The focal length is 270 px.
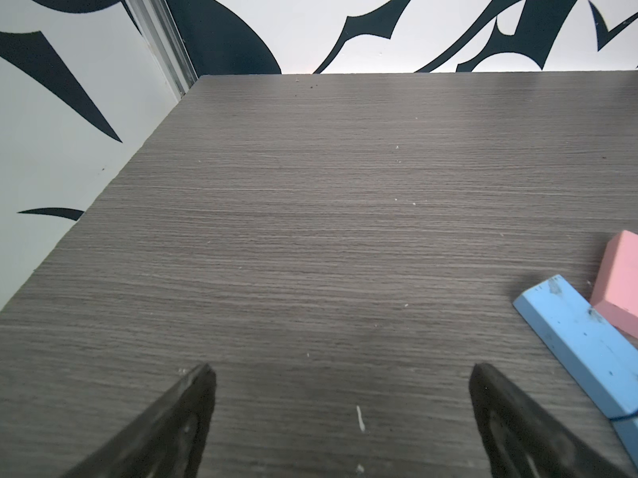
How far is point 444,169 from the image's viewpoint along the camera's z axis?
0.782ft

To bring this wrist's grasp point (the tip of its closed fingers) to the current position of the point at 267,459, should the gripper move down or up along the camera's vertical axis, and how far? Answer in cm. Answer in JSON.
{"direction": "down", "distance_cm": 4.9}

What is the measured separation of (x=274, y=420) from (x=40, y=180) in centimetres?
31.4

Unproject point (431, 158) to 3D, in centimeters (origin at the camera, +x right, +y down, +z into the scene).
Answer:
(11.1, -7.4, 25.1)

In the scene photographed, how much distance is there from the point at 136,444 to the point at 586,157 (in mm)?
353

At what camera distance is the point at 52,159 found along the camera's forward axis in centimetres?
28.3

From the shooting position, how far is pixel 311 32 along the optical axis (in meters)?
0.38

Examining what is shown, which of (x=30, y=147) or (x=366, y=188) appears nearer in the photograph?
(x=366, y=188)

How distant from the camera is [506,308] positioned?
0.515ft

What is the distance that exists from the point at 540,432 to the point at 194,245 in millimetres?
220

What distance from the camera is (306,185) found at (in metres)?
0.25

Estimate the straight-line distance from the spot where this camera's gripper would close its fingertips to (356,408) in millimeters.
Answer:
54

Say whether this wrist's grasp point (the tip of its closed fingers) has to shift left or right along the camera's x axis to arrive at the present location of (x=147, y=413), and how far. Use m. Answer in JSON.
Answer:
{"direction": "left", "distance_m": 0.053}

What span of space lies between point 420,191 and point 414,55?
0.856ft

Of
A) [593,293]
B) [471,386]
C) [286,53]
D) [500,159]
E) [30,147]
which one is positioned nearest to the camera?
[471,386]

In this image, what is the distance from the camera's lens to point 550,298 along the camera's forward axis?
0.14 m

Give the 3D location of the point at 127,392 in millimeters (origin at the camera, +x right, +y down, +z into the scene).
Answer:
(-105, 79, 158)

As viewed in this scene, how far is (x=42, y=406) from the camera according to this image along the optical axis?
160mm

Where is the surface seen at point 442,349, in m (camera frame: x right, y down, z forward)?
(0.070, 0.058, 0.148)

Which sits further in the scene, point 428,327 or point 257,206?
point 257,206

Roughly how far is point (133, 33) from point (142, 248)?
1.000 ft

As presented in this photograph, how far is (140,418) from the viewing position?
7.5 centimetres

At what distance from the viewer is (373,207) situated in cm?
21.9

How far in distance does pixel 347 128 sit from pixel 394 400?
25.5 centimetres

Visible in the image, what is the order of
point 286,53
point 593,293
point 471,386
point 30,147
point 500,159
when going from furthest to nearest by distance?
point 286,53 > point 30,147 > point 500,159 > point 593,293 > point 471,386

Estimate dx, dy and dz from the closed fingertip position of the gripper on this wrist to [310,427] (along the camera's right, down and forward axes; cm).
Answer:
(-1.1, 4.0, 3.9)

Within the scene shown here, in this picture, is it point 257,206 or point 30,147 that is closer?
point 257,206
